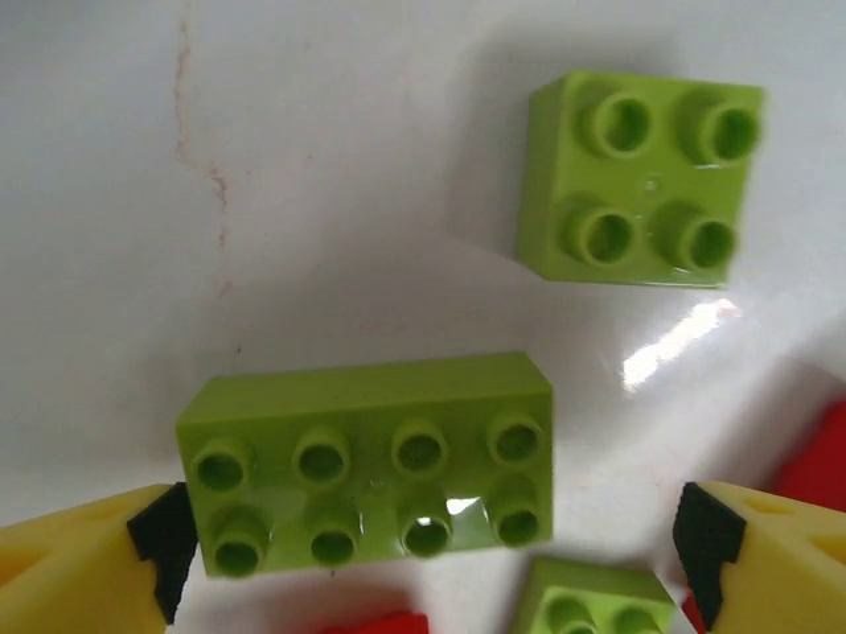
Prompt: After the long lime green lego at pixel <368, 462> and the small square lime lego at pixel <644, 178> trade places, the long lime green lego at pixel <368, 462> ends up on which side of where it started in the image, left or right?
(A) left (B) right
Response: B

Prompt: Does a tool sliding straight from the small square lime lego at pixel <644, 178> to the long lime green lego at pixel <368, 462> move toward the image's right edge?
(A) yes (B) no
Response: B

